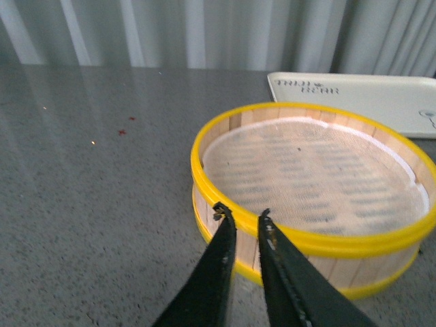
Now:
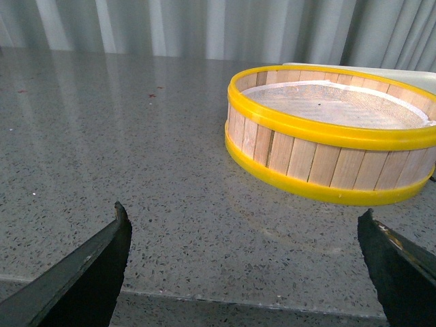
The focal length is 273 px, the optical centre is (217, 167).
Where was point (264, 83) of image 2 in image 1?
[239, 125]
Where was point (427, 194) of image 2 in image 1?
[411, 276]
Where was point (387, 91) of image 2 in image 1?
[373, 134]
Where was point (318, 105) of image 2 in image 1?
[298, 151]
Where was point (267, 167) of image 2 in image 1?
hidden
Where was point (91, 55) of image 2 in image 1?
[65, 70]
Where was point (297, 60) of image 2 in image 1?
[285, 67]
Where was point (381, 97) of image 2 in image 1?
[367, 140]
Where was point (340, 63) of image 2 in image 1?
[330, 67]
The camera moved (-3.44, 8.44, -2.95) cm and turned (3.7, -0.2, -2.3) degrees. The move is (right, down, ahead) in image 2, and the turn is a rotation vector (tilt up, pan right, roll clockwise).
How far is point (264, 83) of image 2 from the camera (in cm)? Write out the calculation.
Match in image 1: (239, 125)
Lens distortion: small
With the camera's turn undone = (239, 125) rotated by (-3.7, 0.2, 2.3) degrees = (241, 144)
Parallax in y = 144 − 83 = 61 px
Pixels from centre = 144 − 167 = -23 px
Depth = (focal length × move down − pixels from centre × move ahead) ÷ parallax = (273 × 8.44 − (-23) × (-2.95)) ÷ 61 = (2304.12 − 67.85) ÷ 61 = 2236.27 ÷ 61 = 36.7 cm
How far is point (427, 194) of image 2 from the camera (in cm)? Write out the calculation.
Match in image 1: (411, 276)
Lens distortion: small
With the camera's turn undone = (411, 276) rotated by (-3.7, 0.2, 2.3) degrees = (413, 305)
Parallax in y = 305 − 194 = 111 px
Pixels from centre = 305 − 167 = 138 px
Depth = (focal length × move down − pixels from centre × move ahead) ÷ parallax = (273 × 8.44 − 138 × (-2.95)) ÷ 111 = (2304.12 − (-407.1)) ÷ 111 = 2711.22 ÷ 111 = 24.4 cm
